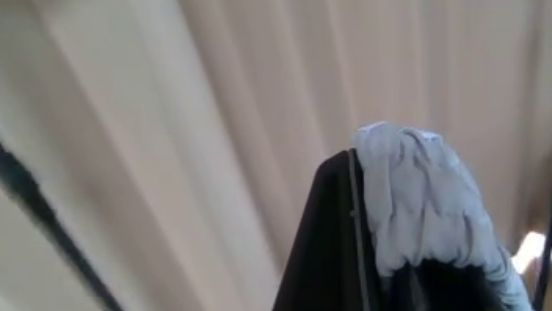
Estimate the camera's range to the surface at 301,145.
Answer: 869 millimetres
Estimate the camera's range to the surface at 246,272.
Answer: 961 millimetres
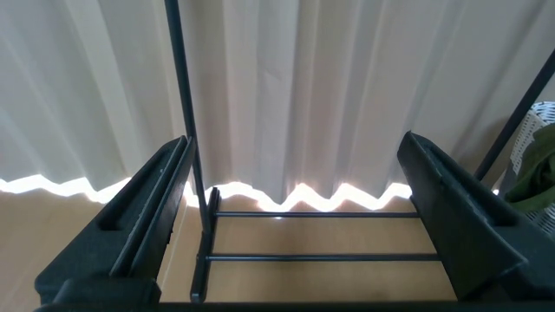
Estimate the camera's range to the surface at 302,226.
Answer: 938 millimetres
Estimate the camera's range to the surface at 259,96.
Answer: 775 millimetres
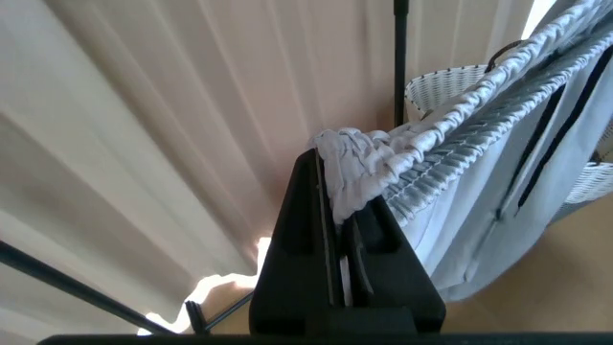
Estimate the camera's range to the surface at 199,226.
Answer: 782 millimetres
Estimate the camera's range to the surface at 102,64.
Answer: 523 millimetres
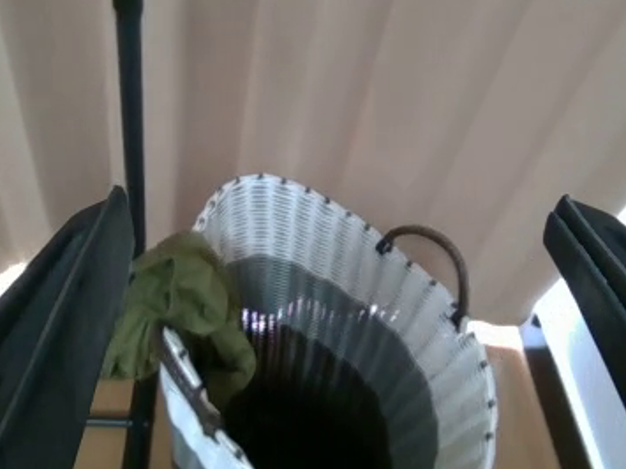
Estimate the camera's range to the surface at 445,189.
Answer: 962 millimetres
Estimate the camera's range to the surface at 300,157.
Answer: 886 millimetres
